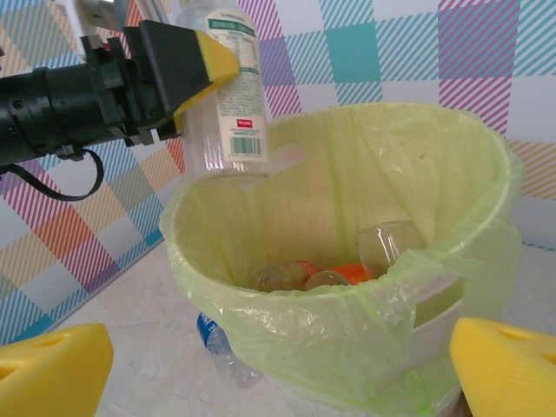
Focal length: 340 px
> Check whether the distance from the camera to pixel <195, 246> is below 15 cm. Write 1 for yes and 0 for no.
0
> How far into the scene is pixel <369, 330>, counting from the camera? Give it in cm.
16.0
> Is pixel <424, 392> less than 59 cm from the camera? Write 1 for yes and 0 for no.
1
> Compute the depth of pixel <153, 323> in camera coordinates. Give it in cm.
61.1
> ok so pixel <78, 354> and pixel <314, 313>, which one is further away from the camera in this shot
pixel <314, 313>
> Estimate how far from the lens pixel <399, 49> is. Give it in cm.
48.7
